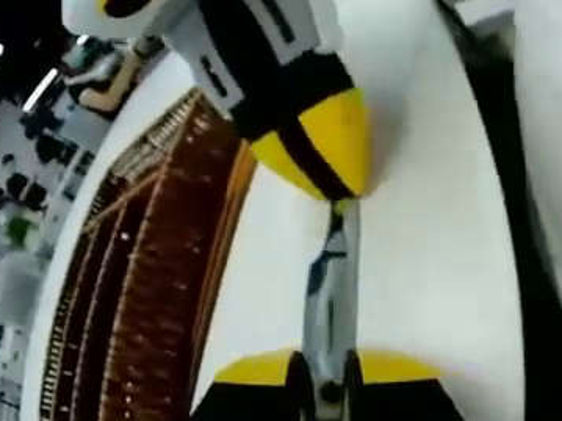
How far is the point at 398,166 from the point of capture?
15.0 centimetres

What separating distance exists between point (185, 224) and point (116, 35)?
0.131 m

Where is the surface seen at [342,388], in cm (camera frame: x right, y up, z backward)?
(2.3, -7.0, -11.5)

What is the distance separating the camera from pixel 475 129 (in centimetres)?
12.9

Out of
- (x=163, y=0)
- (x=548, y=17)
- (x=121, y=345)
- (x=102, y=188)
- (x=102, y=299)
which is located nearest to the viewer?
(x=548, y=17)

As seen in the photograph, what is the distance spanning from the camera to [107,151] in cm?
84.9

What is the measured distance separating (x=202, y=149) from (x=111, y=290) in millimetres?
137

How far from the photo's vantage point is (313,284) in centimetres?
14.3

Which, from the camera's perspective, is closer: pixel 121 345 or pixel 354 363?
pixel 354 363

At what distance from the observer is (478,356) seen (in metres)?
0.089

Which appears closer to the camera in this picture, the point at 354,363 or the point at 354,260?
the point at 354,363

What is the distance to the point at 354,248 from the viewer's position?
14.5 centimetres

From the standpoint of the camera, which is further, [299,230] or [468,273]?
[299,230]

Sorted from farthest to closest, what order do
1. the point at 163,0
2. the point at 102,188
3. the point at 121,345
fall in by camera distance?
1. the point at 102,188
2. the point at 121,345
3. the point at 163,0

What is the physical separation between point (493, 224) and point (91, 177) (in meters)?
0.996

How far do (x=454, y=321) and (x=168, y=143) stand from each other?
0.326 m

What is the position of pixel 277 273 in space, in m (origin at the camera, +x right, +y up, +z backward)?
(-0.002, -0.032, -0.170)

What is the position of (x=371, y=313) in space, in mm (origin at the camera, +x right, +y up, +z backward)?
(36, -41, -124)

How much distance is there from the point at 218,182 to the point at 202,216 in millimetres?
32

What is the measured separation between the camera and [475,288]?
10.0cm

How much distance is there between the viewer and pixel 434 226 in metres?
0.124

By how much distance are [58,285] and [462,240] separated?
77.3 cm

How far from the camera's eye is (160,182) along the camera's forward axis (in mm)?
212
